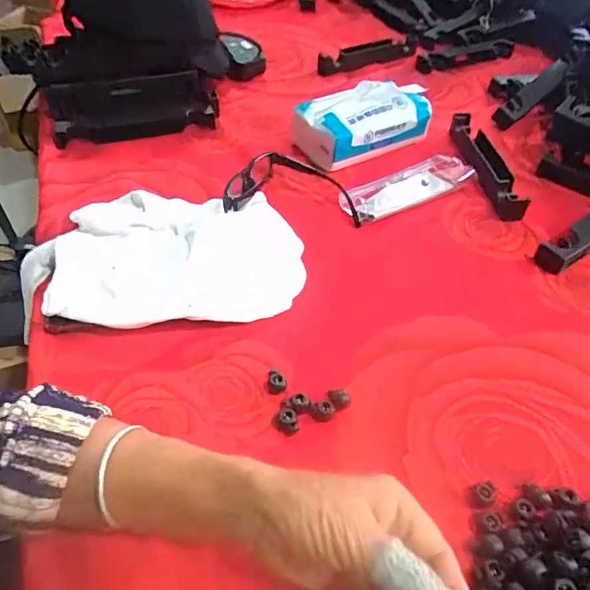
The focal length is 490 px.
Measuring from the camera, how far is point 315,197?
1.795 ft

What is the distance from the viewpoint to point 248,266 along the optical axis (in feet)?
1.478

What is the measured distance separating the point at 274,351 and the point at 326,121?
0.995 ft

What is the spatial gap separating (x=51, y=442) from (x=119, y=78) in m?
0.522

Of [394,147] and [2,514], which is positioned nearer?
[2,514]

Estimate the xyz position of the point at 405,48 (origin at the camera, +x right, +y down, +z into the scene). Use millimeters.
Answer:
(180, -401, 793)

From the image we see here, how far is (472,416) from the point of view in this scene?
0.373m

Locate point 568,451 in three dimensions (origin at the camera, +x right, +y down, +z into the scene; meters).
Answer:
(0.201, 0.115, 0.359)

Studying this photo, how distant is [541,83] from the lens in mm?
683

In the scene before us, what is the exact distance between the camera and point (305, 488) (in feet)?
0.844

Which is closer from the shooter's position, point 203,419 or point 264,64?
point 203,419

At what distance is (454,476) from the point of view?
346mm

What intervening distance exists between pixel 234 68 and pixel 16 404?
58.8cm

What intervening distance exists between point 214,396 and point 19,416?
0.449 ft

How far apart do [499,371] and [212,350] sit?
239mm

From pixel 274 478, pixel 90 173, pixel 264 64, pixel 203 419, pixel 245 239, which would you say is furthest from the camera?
pixel 264 64

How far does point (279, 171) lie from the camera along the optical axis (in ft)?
1.870

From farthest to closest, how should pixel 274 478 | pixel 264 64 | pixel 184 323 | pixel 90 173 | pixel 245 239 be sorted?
pixel 264 64 > pixel 90 173 > pixel 245 239 > pixel 184 323 > pixel 274 478

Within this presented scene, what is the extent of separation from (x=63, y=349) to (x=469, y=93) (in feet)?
2.140

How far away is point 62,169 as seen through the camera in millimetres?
585

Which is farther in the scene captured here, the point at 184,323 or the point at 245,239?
the point at 245,239

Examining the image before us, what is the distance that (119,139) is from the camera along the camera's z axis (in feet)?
2.037

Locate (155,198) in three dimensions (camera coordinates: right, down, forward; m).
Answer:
(-0.145, -0.100, 0.507)
